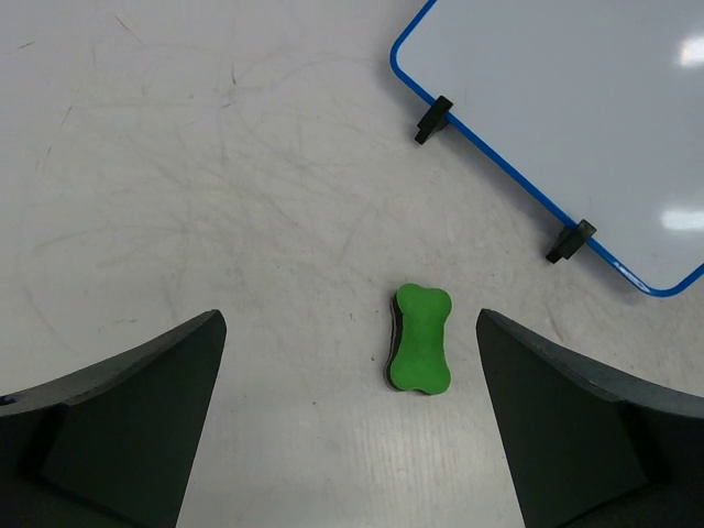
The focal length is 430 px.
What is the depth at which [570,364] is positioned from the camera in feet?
0.314

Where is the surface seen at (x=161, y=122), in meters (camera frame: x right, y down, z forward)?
(-0.146, -0.112, 0.323)

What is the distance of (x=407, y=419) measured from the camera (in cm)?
27.8

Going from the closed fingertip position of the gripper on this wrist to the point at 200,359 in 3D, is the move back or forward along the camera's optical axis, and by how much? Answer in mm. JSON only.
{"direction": "back", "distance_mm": 22}

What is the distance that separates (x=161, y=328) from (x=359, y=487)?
0.156m

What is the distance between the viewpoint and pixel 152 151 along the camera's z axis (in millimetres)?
314

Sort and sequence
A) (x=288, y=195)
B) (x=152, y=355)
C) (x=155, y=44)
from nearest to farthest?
(x=152, y=355) → (x=288, y=195) → (x=155, y=44)

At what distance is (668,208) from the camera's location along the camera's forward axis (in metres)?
0.303

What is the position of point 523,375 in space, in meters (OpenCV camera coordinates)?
(0.043, 0.027, 0.110)

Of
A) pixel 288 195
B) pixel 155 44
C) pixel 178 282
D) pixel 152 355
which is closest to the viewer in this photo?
pixel 152 355

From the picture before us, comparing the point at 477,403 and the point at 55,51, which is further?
the point at 55,51

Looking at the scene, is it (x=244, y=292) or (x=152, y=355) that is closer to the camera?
(x=152, y=355)

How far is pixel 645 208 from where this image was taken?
30.7 centimetres

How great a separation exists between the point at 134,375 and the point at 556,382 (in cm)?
9.0

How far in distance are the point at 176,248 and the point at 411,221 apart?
0.171 meters

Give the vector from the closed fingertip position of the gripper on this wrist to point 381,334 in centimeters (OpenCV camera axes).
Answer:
(2.0, 2.7, 14.6)

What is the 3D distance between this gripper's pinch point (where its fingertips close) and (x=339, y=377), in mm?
141

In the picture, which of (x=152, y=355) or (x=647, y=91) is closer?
(x=152, y=355)

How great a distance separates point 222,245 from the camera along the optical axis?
29.7 centimetres

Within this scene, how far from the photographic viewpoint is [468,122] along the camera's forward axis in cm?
33.1

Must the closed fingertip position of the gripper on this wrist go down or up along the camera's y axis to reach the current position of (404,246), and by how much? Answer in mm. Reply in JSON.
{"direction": "up", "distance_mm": 35}

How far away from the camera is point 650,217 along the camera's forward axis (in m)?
0.306

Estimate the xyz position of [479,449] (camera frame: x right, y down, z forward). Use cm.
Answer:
(8.1, 11.6, 27.9)

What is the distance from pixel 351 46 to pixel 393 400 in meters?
0.310

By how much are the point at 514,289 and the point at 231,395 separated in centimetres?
21.7

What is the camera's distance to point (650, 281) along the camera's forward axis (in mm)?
310

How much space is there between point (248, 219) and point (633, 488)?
0.278 m
